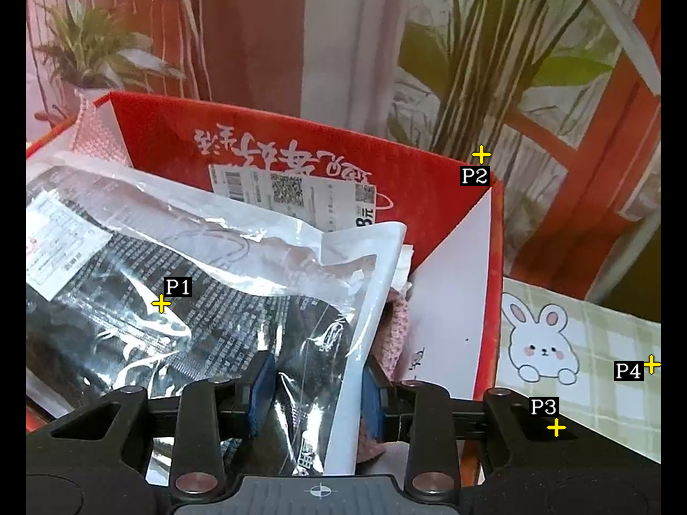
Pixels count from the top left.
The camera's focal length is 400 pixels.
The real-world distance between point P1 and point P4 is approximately 40.9cm.
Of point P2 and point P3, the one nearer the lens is point P3.
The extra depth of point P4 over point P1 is 14.5cm.
